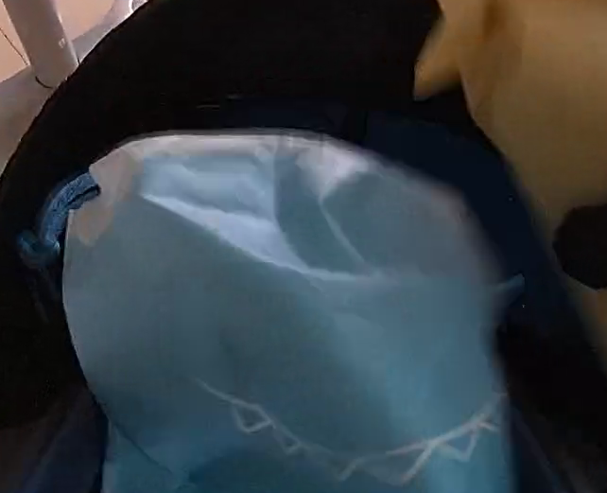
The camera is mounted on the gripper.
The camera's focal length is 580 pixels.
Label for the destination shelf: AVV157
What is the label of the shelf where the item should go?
The item should go to the shelf labelled AVV157.
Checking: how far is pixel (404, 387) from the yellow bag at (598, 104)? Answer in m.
about 0.055 m
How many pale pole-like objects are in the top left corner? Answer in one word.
One
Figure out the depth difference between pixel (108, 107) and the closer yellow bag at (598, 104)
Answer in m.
about 0.065 m
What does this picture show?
A light blue, fabric-like item with a white zigzag line lies against something dark, with a blurry tan shape at the upper right.
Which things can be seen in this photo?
A light blue cloth-like item with a white zigzag design, a dark rounded container or surface, a blurry tan object and a pale pole-like object are in view.
